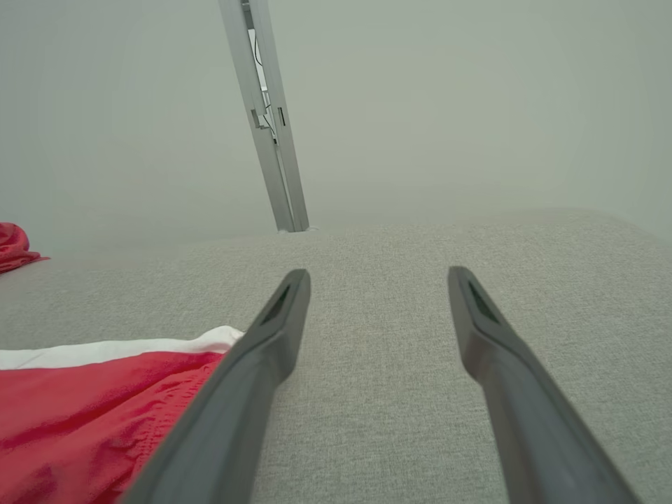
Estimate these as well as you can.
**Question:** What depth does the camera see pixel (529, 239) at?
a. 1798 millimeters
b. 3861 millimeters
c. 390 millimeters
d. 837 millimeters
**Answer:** c. 390 millimeters

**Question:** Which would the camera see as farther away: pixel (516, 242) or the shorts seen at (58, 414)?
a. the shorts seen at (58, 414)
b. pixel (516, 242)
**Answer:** b. pixel (516, 242)

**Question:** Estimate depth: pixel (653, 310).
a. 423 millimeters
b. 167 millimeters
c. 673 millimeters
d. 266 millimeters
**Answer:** d. 266 millimeters

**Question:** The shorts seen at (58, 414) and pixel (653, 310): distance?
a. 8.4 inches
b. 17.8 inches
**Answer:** b. 17.8 inches

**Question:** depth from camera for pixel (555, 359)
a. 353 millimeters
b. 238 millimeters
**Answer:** b. 238 millimeters

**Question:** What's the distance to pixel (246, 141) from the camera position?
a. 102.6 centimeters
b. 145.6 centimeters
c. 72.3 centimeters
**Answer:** c. 72.3 centimeters

